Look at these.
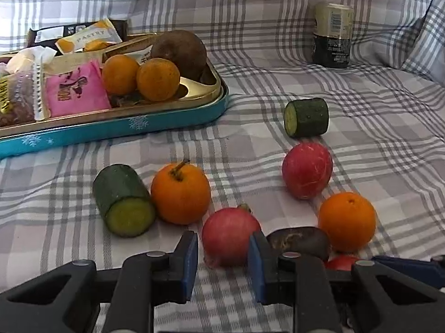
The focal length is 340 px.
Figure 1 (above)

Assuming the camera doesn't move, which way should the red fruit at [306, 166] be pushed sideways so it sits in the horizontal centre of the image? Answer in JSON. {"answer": "left"}
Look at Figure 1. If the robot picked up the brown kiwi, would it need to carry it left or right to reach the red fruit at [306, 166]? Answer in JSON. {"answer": "right"}
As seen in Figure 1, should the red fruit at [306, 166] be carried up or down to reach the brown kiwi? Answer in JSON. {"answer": "up"}
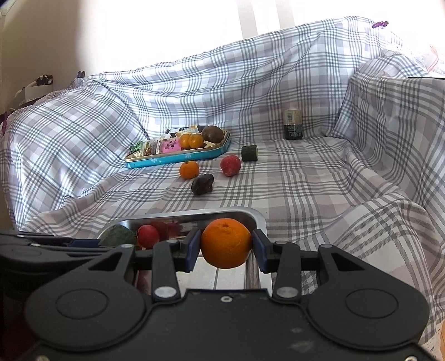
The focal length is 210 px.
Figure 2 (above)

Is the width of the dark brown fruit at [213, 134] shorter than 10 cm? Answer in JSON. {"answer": true}
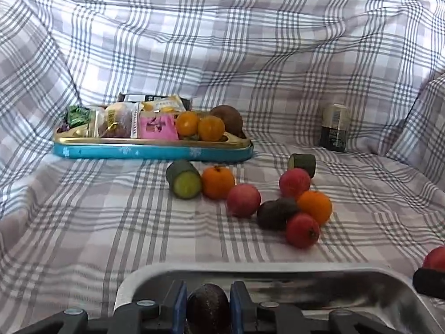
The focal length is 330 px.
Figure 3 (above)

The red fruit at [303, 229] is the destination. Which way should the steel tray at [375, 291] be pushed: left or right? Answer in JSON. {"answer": "left"}
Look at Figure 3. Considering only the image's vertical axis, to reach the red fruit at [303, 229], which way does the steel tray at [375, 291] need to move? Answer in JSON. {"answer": "up"}
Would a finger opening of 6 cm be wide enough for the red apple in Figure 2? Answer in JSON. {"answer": true}
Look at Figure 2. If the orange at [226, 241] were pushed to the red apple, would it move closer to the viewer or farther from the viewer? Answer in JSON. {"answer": "farther"}
